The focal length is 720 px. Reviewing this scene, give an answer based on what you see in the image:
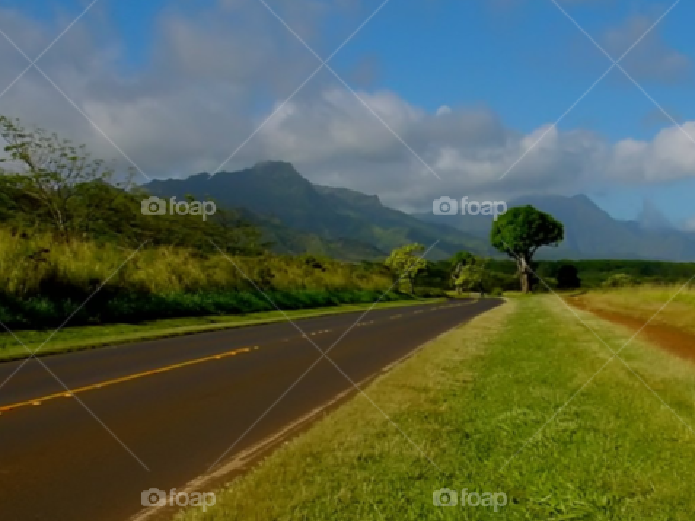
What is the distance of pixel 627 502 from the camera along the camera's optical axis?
556 centimetres

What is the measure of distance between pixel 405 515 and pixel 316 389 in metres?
7.36

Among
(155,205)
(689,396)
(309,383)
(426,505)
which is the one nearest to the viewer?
(426,505)

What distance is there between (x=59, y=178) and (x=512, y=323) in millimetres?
29317

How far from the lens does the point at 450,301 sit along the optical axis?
7407 cm

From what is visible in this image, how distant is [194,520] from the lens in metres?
5.47

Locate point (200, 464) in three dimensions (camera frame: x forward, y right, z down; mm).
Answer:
(7645, -1492, 2143)

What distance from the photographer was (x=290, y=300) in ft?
159

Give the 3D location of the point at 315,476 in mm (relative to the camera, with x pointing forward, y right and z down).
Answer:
(6609, -273, 1997)

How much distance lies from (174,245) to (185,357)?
31328 millimetres

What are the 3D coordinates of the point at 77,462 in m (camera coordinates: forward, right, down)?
(7.81, -2.75, 2.12)

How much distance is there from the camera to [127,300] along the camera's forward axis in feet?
101

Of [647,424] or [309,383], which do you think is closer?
[647,424]

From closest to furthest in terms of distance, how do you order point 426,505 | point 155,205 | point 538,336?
point 426,505
point 538,336
point 155,205

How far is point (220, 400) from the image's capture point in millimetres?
11635

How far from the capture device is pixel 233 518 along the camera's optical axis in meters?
5.45

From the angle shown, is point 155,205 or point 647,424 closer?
point 647,424

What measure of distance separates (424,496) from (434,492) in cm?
12

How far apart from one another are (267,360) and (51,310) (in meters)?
11.9

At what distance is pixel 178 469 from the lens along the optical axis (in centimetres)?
751

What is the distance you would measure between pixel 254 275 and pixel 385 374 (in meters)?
34.9

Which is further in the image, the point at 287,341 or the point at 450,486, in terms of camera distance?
the point at 287,341

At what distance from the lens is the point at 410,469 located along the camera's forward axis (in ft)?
22.4
